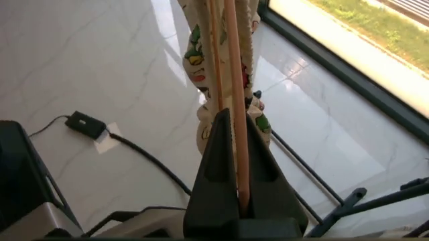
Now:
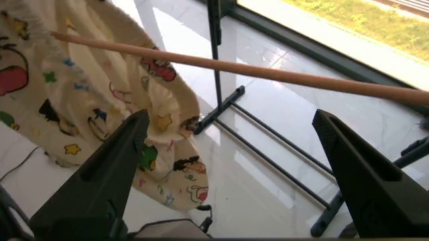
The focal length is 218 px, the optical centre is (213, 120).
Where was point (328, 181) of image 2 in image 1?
[325, 198]
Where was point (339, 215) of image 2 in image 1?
[330, 231]
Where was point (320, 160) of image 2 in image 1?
[322, 176]
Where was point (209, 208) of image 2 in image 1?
hidden
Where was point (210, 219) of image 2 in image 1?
hidden
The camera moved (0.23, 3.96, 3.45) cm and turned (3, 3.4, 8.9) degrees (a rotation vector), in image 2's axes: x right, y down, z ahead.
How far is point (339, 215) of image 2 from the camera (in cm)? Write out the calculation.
Same point in image 1: (330, 231)
Lens distortion: small
Corrected for the turn = (330, 231) rotated by (-3, -3.4, -8.9) degrees = (333, 223)
Disparity in y = 223 - 215 = 8 px, too small to triangulate
Depth by eye: about 63.0 cm
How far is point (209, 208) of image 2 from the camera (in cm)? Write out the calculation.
Same point in image 1: hidden, so can't triangulate
Depth by eye: about 70.0 cm
